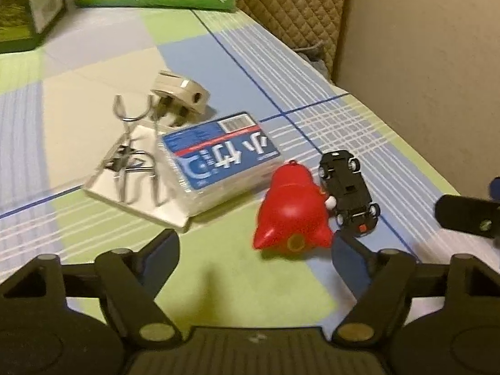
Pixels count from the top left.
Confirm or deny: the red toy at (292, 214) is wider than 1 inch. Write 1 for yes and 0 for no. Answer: 1
